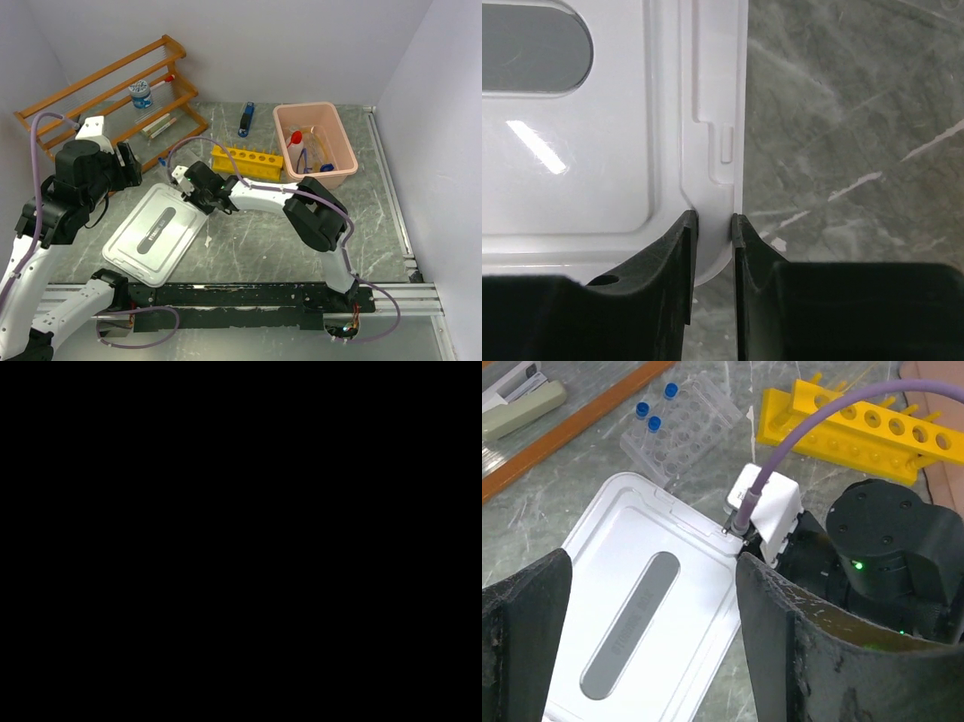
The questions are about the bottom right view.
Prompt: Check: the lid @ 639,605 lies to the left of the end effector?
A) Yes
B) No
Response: A)

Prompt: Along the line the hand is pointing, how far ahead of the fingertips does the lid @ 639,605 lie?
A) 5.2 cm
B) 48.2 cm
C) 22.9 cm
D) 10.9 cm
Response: D)

